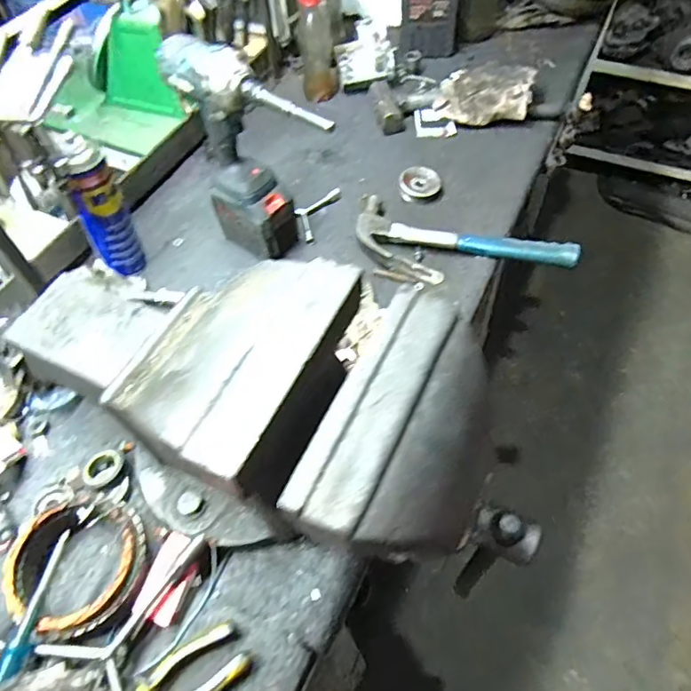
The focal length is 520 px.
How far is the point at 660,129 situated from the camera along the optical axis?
5.157ft

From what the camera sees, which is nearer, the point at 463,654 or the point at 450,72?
the point at 450,72

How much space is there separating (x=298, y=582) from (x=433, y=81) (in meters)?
0.87

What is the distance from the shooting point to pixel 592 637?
114.6 centimetres

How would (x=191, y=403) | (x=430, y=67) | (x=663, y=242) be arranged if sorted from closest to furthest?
(x=191, y=403), (x=430, y=67), (x=663, y=242)

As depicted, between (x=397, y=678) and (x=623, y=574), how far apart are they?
1.857 ft

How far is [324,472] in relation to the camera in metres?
0.34

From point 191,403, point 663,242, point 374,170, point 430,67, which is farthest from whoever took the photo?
point 663,242

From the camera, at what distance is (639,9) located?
136.0cm

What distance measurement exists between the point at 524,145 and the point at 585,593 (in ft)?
3.23

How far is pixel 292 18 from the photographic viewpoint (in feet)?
3.07

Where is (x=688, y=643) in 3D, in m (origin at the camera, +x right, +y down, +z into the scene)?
(0.737, 0.639, 1.116)

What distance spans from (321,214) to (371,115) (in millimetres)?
228

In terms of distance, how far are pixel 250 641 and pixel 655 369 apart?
141.5cm

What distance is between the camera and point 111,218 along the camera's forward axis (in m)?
0.69

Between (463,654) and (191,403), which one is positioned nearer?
(191,403)

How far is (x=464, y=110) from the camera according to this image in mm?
898

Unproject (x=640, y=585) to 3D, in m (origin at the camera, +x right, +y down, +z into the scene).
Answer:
(0.665, 0.541, 1.171)

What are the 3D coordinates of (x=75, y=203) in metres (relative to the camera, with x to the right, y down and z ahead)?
(-0.331, -0.174, 0.637)

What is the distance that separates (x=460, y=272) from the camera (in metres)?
0.76

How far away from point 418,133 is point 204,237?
16.17 inches

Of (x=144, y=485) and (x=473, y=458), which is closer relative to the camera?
(x=473, y=458)

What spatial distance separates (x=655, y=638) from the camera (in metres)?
1.12
